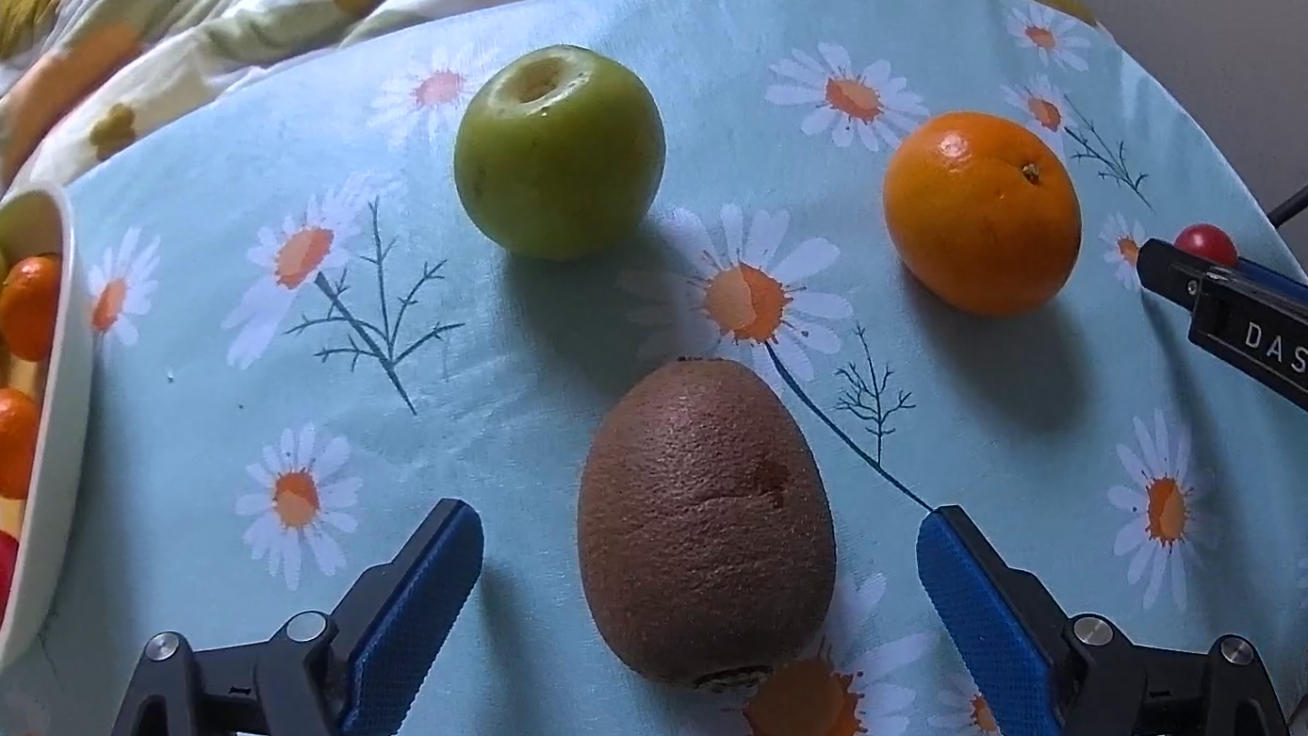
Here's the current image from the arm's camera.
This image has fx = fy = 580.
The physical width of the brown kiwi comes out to 1.9 inches.
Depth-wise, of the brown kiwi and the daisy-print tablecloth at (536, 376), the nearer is the brown kiwi.
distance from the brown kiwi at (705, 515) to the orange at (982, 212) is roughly 3.7 inches
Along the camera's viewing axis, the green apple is 4.5 inches out.
